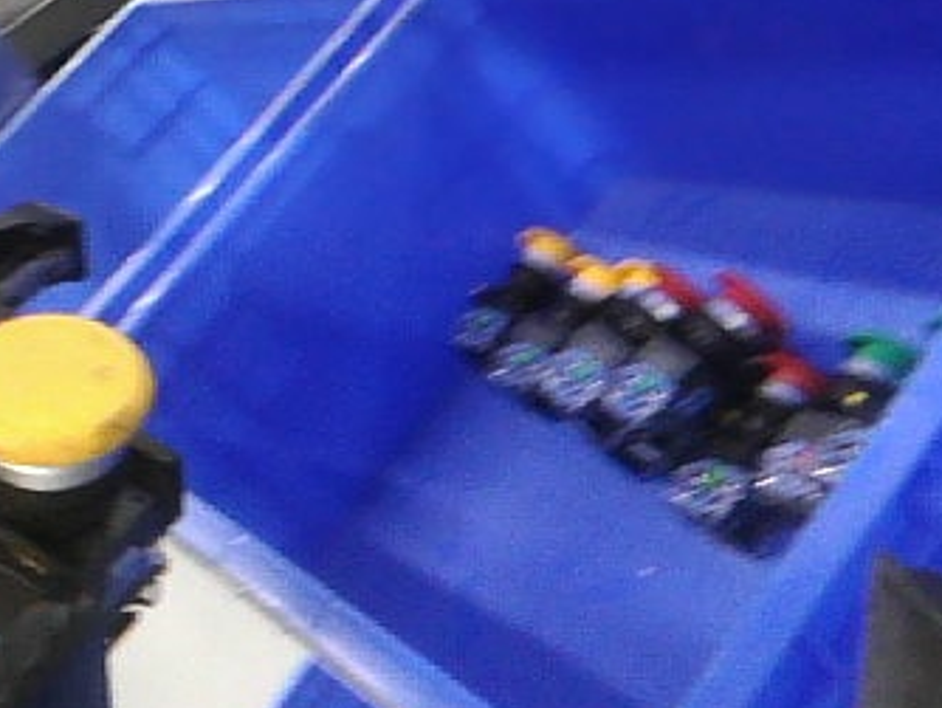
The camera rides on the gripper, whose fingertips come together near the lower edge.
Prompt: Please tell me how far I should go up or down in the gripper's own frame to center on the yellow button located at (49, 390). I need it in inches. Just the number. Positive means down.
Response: 1.4

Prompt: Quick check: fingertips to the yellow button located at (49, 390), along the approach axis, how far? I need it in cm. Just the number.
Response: 14.4

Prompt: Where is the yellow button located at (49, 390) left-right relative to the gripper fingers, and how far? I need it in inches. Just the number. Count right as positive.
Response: -3.1

